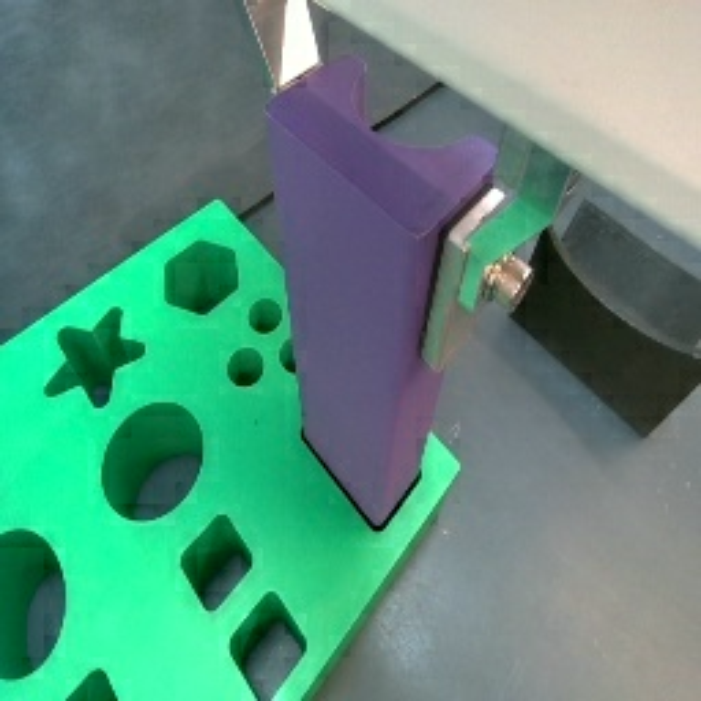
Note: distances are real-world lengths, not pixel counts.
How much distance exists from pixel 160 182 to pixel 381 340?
281 mm

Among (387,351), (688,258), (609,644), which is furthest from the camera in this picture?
(688,258)

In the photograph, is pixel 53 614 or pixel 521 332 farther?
pixel 521 332

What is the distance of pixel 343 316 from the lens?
0.145 meters

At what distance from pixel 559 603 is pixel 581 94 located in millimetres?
256

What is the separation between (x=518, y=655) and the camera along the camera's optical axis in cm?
24.0

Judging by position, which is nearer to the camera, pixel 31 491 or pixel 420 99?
pixel 31 491

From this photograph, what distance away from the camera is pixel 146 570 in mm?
204

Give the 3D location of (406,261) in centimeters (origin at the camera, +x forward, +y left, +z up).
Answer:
(10.6, -1.6, 1.7)

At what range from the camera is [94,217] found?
320 mm

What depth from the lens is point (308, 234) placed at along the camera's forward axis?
0.137 meters

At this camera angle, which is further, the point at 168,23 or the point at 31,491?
the point at 168,23

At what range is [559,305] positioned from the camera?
1.031 ft

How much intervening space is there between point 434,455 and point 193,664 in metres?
0.141

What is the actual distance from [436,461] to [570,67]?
192 mm

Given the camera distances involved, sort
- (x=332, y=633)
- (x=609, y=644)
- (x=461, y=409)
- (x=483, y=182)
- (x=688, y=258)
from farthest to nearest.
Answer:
(x=688, y=258)
(x=461, y=409)
(x=609, y=644)
(x=332, y=633)
(x=483, y=182)

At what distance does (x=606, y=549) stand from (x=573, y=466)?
0.043m

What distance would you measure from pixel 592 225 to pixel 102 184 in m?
0.400

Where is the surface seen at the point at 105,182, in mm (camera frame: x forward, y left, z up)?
(322, 180, 97)

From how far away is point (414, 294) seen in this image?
0.372 feet

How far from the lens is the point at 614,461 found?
0.978 ft

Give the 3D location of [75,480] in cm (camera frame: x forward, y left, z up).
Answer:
(22.2, 13.9, -5.0)

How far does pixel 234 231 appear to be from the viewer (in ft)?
1.019
